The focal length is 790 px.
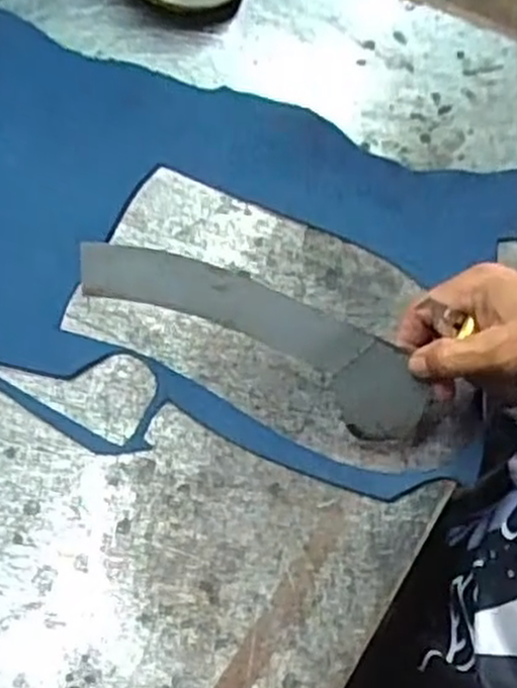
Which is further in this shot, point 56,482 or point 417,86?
point 417,86

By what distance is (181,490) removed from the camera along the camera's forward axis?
492 mm

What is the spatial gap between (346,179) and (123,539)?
12.13 inches

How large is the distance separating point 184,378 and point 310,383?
0.273 feet

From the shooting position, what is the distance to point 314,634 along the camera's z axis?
17.76 inches

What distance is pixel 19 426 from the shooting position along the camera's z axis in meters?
0.508

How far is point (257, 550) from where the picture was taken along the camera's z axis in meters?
0.474

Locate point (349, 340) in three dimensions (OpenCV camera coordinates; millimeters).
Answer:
(55, -1, 478)

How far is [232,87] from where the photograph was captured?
0.659 m

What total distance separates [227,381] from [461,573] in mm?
196

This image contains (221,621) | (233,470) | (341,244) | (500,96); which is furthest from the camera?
(500,96)

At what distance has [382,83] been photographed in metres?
0.654

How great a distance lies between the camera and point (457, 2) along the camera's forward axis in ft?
2.343

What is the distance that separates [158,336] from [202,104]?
218 millimetres

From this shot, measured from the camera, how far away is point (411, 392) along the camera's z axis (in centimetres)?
48.5

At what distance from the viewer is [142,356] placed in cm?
53.4

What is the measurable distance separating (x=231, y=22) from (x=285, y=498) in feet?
1.355

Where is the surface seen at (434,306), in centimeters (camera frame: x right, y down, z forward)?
(10.0, -2.1, 45.2)

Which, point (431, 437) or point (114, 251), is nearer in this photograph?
point (114, 251)

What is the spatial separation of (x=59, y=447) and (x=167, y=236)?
0.174 metres

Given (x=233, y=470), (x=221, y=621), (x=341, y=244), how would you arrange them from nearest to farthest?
(x=221, y=621) < (x=233, y=470) < (x=341, y=244)

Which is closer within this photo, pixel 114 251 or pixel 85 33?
pixel 114 251

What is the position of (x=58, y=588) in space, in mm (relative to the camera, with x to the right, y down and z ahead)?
(-118, 144, 461)
